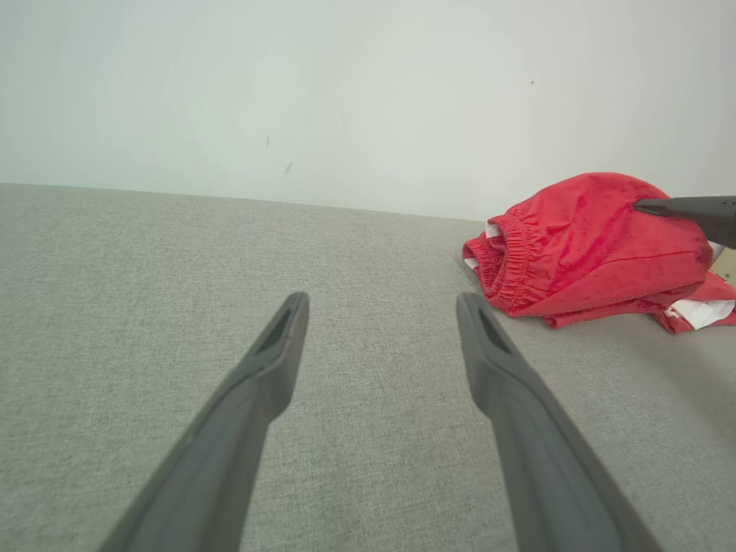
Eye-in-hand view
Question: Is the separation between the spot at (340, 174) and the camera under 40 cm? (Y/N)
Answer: N

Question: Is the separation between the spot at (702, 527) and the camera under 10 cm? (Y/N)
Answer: N

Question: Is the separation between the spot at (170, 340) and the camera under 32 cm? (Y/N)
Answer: Y

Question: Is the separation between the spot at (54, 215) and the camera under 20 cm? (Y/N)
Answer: N

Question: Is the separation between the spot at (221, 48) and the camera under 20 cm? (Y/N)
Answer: N

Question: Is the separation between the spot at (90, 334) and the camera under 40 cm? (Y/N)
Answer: Y

